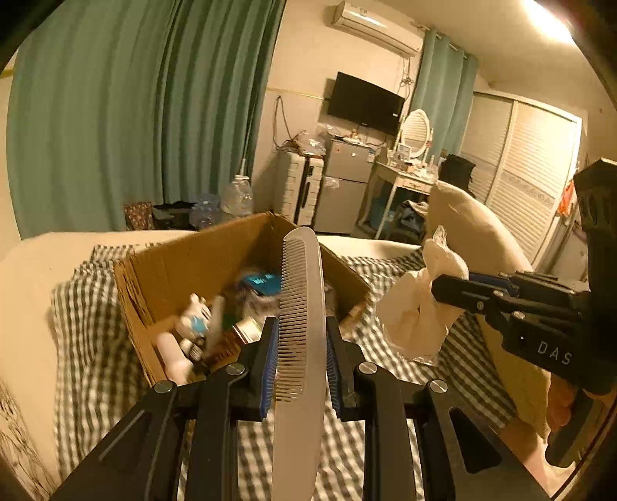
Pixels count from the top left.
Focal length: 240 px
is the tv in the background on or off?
looks off, the screen is dark
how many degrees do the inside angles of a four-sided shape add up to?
the inside angles of any four-sided shape add up to 360 degrees.
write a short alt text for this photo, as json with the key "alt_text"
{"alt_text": "a gripper holds a pale comb in a bedroom, with a box of small items on a checked cloth behind it"}
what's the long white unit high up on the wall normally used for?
cooling the room
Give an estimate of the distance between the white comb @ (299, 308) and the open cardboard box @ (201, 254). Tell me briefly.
Roughly 25.7 cm.
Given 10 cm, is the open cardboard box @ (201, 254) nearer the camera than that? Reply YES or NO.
NO
